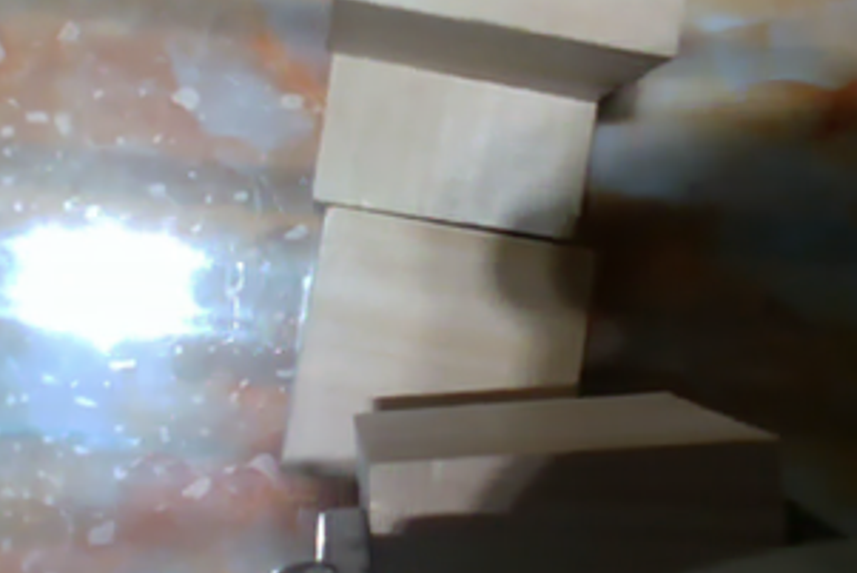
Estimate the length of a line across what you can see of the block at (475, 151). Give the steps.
Actual size: about 5.8 cm
Opposite edges: (324, 127), (586, 170)
Apparent size = sqrt((586 - 324)^2 + (170 - 127)^2) = 266 px
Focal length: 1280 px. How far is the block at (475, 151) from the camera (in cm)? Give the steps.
Distance = focal length * actual size / apparent size = 1280 * 5.8 / 266 = 27.9 cm
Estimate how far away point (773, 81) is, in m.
0.341
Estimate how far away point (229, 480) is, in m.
0.331
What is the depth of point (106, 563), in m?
0.328
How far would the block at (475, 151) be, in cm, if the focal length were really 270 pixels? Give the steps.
Distance = focal length * actual size / apparent size = 270 * 5.8 / 266 = 5.9 cm
